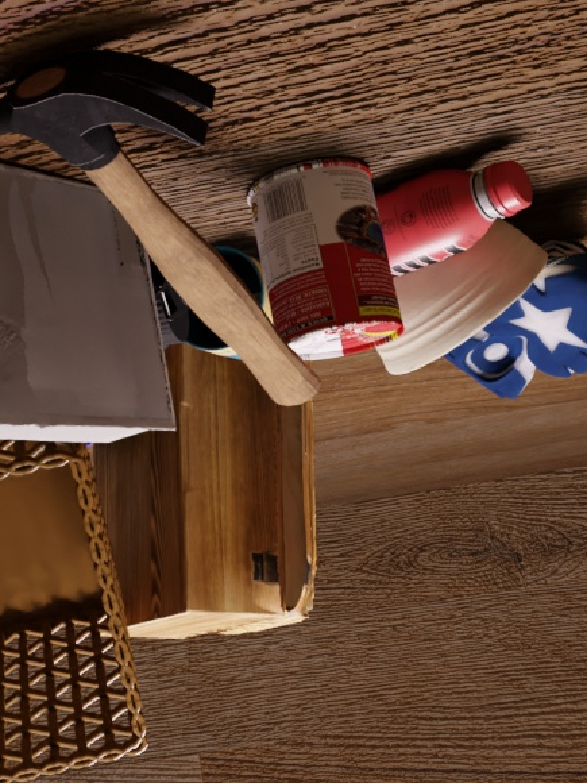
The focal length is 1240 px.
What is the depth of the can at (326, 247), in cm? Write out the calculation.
Endpoints: (302, 162), (341, 357)
True span ~ 13.6 cm
Apparent span = sqrt((341 - 302)**2 + (357 - 162)**2) = 199 px
Depth = focal length * true span / apparent span = 1240 * 13.6 / 199 = 84.7 cm
